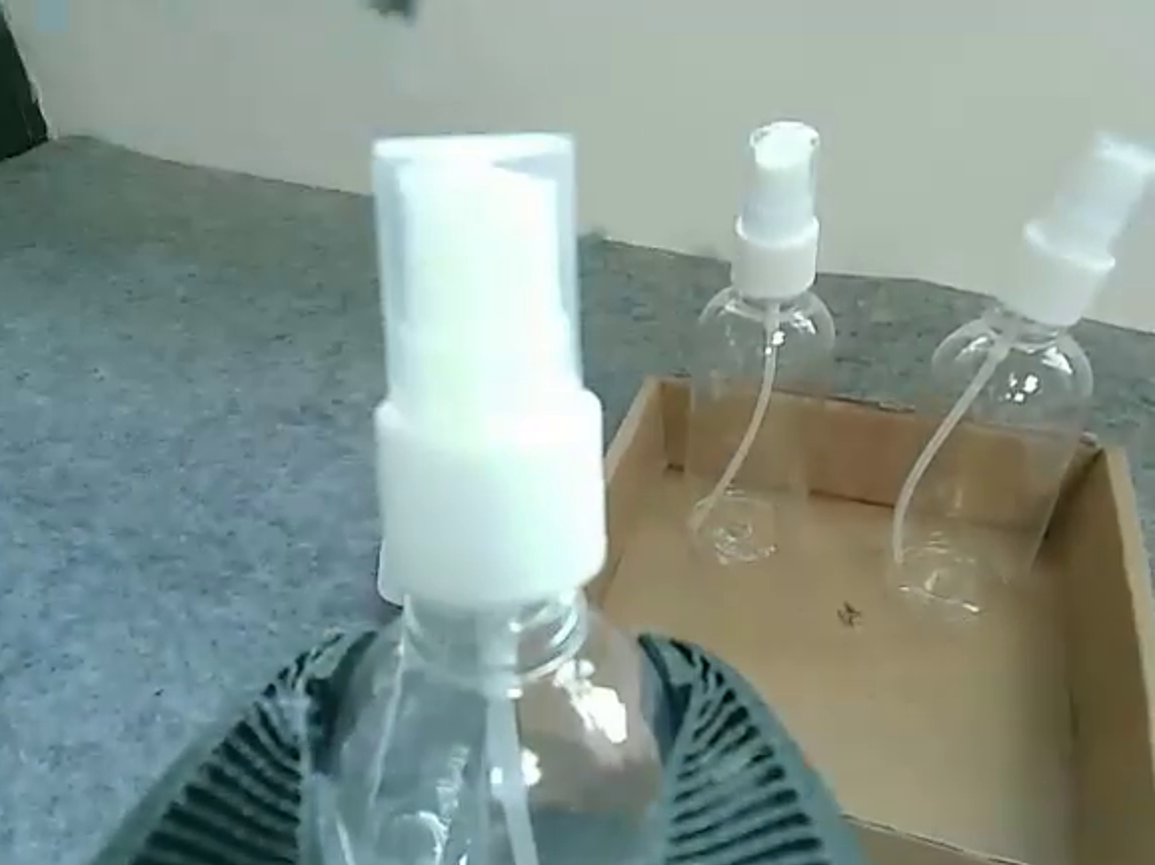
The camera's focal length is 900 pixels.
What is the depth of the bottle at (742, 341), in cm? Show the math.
Real size ≈ 4.0 cm
Opposite edges: (694, 336), (831, 351)
Apparent size = √((831 - 694)² + (351 - 336)²) = 138 px
Depth = focal length × real size / apparent size = 900 × 4.0 / 138 = 26.1 cm
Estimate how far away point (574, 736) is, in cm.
9.6
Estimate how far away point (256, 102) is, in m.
0.577
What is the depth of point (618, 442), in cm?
30.1
